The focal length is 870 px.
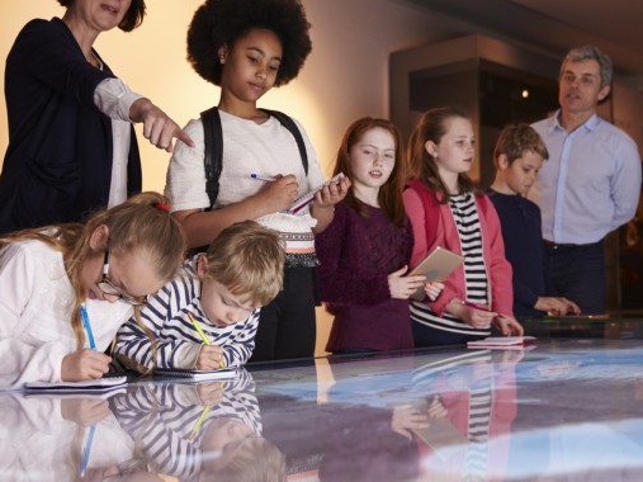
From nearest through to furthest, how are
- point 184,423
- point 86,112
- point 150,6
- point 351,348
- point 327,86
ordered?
point 184,423
point 86,112
point 351,348
point 150,6
point 327,86

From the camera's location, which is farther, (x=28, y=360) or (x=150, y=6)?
(x=150, y=6)

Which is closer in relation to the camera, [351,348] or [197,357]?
[197,357]

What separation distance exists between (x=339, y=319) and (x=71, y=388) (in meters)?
1.04

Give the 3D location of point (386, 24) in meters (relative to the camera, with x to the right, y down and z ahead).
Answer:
(0.41, -1.36, 5.45)

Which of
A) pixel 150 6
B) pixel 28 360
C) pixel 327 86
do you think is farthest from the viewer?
pixel 327 86

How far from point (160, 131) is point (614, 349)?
0.99 meters

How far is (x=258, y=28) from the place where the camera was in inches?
86.6

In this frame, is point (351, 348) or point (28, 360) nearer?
point (28, 360)

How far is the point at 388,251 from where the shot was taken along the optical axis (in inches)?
91.8

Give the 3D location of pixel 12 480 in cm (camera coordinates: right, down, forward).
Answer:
(-23, 18, 68)

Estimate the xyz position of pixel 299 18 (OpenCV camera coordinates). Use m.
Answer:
(-0.06, -0.59, 2.30)

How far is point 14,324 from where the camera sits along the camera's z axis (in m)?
1.49

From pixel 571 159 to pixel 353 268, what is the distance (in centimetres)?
132

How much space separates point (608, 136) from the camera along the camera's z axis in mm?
3187

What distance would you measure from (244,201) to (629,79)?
657 centimetres

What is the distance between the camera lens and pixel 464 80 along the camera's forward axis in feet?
16.9

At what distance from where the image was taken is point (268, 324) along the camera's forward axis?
6.57ft

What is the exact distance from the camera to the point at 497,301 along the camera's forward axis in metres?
2.57

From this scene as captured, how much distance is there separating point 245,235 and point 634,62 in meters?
6.21

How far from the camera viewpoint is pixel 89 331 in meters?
1.55

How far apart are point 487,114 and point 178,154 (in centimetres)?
341

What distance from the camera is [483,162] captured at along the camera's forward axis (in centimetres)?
504
